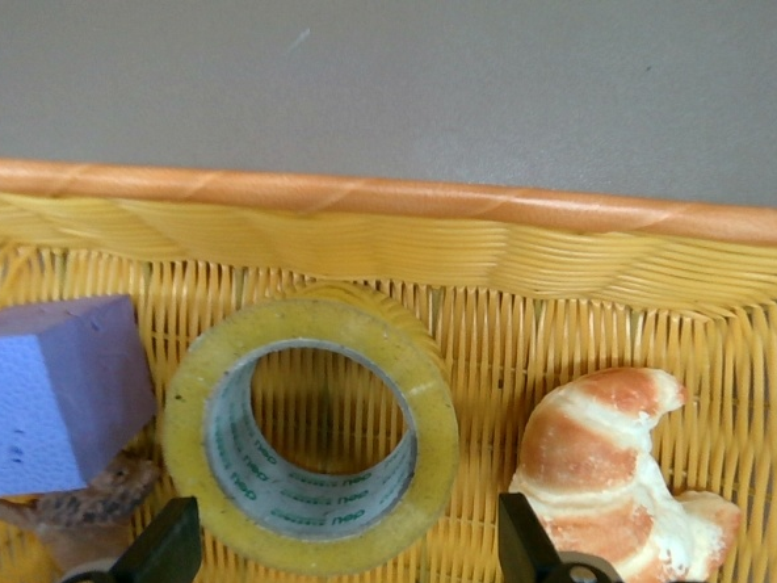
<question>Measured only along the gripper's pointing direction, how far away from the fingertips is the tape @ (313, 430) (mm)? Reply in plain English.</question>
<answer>Approx. 78 millimeters.</answer>
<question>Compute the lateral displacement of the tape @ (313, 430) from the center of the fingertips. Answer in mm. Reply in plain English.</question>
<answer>22 millimeters left, roughly.</answer>
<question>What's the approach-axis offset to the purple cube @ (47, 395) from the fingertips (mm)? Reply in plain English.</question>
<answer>That'd be 16 millimeters.</answer>
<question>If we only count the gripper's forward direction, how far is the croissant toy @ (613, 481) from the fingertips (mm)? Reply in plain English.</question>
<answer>Around 22 millimeters forward.</answer>
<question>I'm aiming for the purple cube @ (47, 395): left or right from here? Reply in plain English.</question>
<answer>Should be left.</answer>
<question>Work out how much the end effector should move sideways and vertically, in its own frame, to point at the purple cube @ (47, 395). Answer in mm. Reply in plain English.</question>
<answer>Move the gripper 106 millimeters left and 31 millimeters up.</answer>
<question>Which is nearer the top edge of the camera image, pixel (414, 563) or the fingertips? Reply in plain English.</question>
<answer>The fingertips are nearer the top of the camera image than pixel (414, 563).</answer>
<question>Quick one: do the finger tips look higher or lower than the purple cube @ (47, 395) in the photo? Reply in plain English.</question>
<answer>The finger tips are lower in the photo.</answer>
